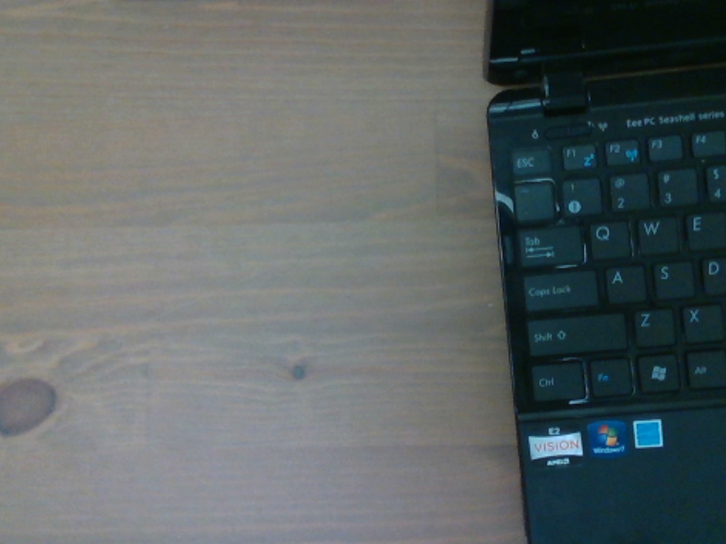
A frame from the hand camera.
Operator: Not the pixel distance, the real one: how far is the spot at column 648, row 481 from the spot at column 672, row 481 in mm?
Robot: Approximately 9 millimeters.
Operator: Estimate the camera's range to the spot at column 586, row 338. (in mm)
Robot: Approximately 343 millimeters.
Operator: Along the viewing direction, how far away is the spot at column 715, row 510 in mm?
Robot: Approximately 337 millimeters.
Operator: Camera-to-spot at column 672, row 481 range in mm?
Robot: Approximately 338 millimeters.
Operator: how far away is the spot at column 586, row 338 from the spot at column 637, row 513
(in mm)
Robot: Approximately 65 millimeters.
